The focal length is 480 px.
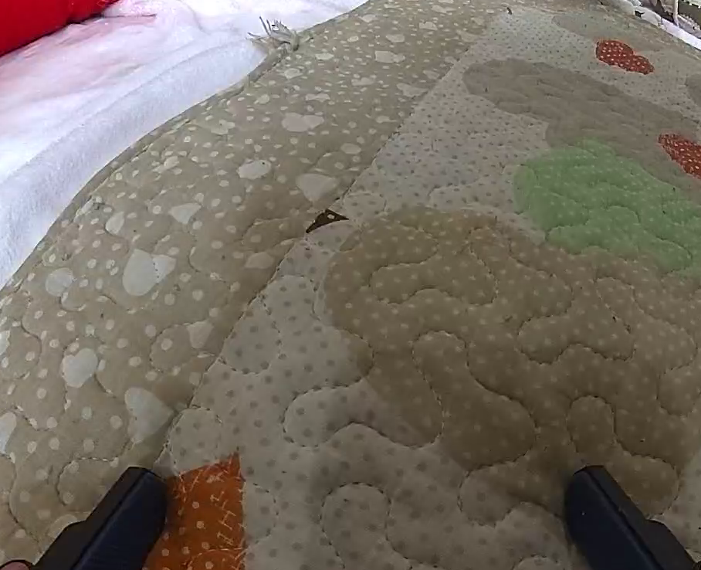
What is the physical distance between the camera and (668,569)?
0.057 m

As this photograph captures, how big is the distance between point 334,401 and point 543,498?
0.055 meters

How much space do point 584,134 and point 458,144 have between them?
0.232 feet

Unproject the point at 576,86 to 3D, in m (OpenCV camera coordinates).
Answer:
(0.128, -0.118, 0.237)

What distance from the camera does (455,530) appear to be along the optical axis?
9.0 centimetres

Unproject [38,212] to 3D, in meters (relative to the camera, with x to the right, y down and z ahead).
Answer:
(-0.128, -0.033, 0.164)

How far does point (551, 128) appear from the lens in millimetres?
202

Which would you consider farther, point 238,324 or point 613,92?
point 613,92

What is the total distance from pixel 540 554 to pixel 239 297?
0.335ft

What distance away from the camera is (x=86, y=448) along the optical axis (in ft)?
0.334

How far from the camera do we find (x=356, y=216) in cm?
15.4

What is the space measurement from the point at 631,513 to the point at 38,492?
137 mm

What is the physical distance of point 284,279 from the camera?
136 millimetres

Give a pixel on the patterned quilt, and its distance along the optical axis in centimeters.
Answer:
(467,330), 12.5 centimeters

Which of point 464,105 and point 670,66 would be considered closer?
point 464,105

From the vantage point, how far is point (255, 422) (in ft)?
0.353

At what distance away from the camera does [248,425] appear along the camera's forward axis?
10.7cm

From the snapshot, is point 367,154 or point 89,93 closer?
point 367,154
